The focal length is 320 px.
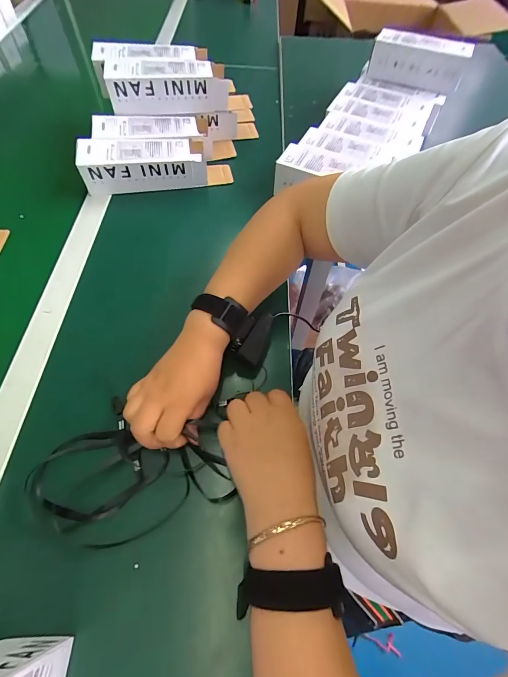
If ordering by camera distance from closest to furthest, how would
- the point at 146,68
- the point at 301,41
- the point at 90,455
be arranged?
the point at 90,455, the point at 146,68, the point at 301,41

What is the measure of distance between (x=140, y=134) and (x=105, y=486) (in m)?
0.544

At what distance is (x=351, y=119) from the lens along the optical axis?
0.581 m

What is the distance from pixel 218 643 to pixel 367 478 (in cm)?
20.4

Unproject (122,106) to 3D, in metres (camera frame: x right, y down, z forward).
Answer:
(-0.228, -0.402, 0.551)

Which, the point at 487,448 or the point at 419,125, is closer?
the point at 487,448

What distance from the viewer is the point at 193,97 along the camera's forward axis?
555 mm

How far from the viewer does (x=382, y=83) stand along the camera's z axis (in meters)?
0.644

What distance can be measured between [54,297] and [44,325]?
0.144ft

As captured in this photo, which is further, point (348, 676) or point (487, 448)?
point (348, 676)

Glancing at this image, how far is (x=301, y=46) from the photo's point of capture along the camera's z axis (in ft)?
2.793

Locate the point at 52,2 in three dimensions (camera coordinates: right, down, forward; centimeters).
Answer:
(-66.4, -110.7, 104.6)

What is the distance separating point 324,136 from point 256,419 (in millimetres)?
513

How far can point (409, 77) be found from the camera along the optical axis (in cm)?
62.7

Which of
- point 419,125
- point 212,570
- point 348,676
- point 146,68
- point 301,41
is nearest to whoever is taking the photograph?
point 348,676

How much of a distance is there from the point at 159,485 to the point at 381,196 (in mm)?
349

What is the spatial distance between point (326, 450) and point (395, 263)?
0.162m

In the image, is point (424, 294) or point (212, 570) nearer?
point (424, 294)

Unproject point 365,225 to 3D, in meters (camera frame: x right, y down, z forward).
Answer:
(0.113, -0.115, 0.322)

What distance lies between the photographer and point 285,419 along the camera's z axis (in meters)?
0.289

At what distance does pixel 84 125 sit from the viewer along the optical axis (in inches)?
47.44

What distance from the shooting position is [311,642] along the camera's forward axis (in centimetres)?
23.8

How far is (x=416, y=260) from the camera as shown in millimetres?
245
